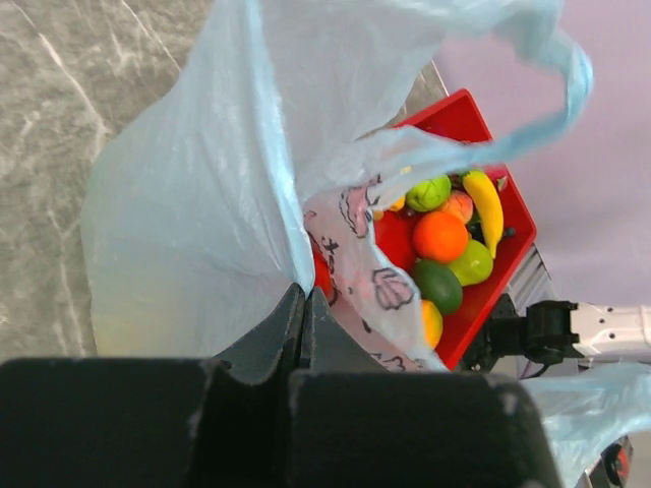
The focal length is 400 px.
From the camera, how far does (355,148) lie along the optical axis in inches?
10.23

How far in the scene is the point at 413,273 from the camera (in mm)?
555

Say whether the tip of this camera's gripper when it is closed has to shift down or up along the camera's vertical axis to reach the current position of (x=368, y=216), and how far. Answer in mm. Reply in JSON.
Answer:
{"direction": "up", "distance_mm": 39}

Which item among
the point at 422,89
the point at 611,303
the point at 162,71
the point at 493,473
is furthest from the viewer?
the point at 611,303

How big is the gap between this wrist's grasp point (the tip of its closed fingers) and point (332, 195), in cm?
16.0

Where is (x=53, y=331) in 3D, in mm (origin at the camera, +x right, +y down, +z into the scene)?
(-219, 69, 319)

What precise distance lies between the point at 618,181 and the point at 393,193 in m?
0.66

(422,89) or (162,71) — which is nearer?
(162,71)

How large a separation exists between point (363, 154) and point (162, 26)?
12.81 inches

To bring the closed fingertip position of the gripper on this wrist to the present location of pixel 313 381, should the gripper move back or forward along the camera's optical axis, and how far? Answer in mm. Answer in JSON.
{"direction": "back", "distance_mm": 116}

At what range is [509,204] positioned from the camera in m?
0.70

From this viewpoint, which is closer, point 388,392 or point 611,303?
point 388,392

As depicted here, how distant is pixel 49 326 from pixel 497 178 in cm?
61.1

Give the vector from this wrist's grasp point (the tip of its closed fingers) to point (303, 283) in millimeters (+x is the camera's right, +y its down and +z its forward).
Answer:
(-2, -4, -4)

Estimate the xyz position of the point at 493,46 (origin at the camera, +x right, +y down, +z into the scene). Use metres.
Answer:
(0.323, -0.381, 0.750)

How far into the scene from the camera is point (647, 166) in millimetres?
677

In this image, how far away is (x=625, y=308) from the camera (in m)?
0.51

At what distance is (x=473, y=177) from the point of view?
22.78 inches

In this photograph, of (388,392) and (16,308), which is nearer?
(388,392)

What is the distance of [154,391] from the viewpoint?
32 millimetres

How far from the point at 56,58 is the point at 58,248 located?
180 mm

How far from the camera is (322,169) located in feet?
0.90

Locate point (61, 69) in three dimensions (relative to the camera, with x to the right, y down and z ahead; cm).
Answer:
(-24.3, -16.4, 36.4)

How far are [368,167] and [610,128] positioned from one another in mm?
650

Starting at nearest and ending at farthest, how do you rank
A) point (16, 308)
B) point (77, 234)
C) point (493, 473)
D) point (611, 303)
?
point (493, 473), point (16, 308), point (77, 234), point (611, 303)

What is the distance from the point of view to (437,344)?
0.53 metres

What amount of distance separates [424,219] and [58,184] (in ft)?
1.46
